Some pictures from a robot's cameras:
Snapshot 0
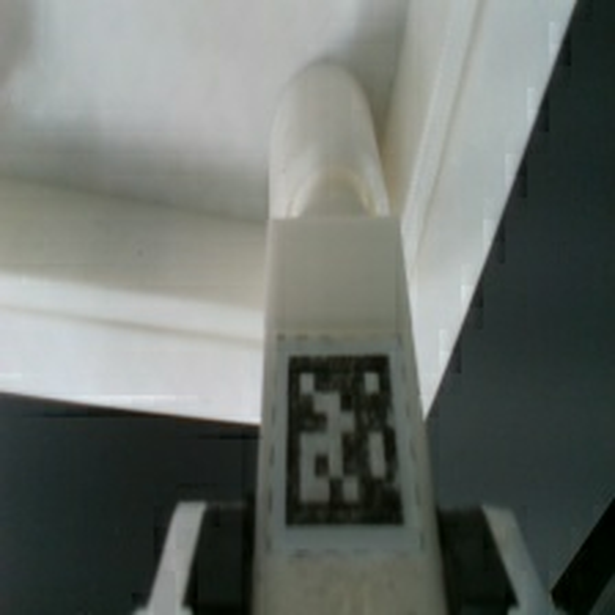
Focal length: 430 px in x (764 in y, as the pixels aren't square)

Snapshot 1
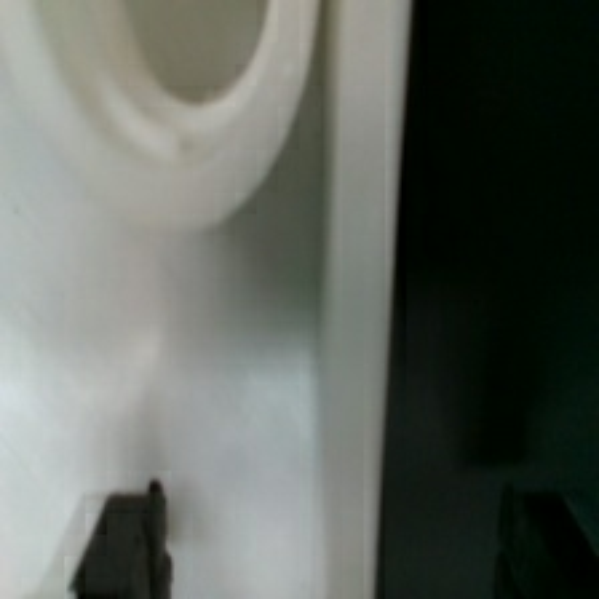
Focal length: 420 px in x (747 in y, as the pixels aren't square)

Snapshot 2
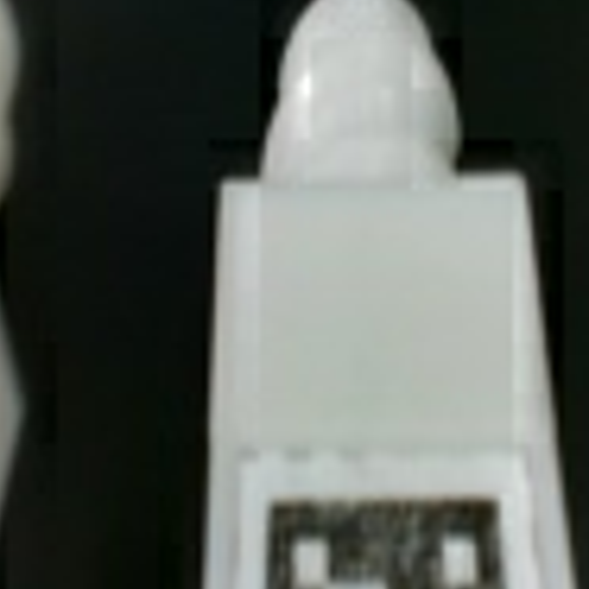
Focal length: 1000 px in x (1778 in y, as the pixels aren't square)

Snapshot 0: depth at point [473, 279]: 5in
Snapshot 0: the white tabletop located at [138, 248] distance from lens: 5in
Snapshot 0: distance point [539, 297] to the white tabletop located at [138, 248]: 6in
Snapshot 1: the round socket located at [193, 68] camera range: 3in
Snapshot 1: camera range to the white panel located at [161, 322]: 3in
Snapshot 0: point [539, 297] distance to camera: 7in
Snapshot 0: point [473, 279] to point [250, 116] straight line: 3in
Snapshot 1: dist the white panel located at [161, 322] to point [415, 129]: 2in
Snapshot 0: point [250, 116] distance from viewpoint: 5in
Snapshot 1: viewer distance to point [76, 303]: 3in
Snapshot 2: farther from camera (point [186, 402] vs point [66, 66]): point [66, 66]
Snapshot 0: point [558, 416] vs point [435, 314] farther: point [558, 416]
